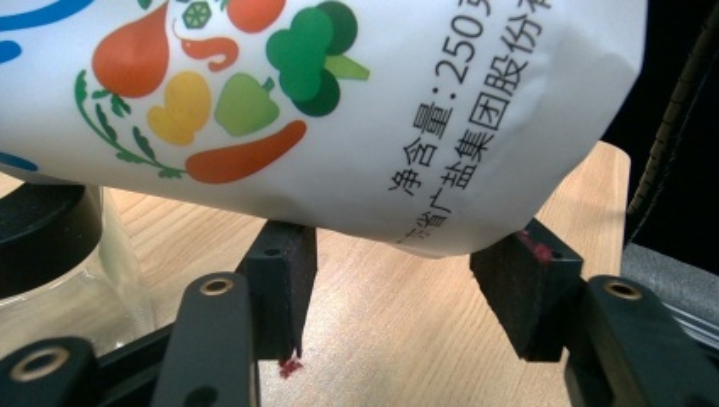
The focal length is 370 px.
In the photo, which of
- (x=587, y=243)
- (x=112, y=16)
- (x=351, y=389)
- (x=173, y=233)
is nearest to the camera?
(x=112, y=16)

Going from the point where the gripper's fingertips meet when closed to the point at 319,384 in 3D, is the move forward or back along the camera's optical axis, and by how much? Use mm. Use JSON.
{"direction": "forward", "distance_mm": 24}

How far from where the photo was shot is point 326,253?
19.3 cm

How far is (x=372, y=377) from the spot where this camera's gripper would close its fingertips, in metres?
0.07

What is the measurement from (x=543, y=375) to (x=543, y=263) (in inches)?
4.26

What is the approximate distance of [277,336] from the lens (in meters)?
0.07

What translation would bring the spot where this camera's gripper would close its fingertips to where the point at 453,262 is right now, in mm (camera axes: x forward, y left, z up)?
(83, -40, -24)

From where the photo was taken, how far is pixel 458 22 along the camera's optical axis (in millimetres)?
49

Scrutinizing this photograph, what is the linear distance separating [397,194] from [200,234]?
0.16 m

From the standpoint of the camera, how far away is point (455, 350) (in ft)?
0.51

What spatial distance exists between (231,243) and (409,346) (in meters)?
0.10

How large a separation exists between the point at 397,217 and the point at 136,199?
20.4cm

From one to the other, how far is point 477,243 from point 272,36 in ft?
0.17

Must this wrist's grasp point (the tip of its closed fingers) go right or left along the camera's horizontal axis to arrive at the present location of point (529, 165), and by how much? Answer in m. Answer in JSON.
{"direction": "right", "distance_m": 0.017}

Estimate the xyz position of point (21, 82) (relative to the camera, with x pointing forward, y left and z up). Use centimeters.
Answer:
(5.4, 5.0, 1.8)

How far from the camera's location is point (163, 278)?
171mm

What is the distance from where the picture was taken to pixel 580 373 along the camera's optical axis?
0.07 metres

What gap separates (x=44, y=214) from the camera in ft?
0.28

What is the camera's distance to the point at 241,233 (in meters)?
0.20

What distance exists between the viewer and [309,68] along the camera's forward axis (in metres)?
0.05

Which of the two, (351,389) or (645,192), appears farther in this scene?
(645,192)

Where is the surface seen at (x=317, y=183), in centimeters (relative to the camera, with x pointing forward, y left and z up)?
(6.1, 0.7, 0.3)

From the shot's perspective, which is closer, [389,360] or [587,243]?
[389,360]

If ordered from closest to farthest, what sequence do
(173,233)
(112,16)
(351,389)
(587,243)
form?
(112,16) < (351,389) < (173,233) < (587,243)

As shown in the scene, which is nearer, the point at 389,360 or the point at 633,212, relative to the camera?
the point at 389,360

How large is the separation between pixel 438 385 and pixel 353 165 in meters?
0.12

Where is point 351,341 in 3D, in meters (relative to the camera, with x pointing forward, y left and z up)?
(0.154, 0.003, -0.058)
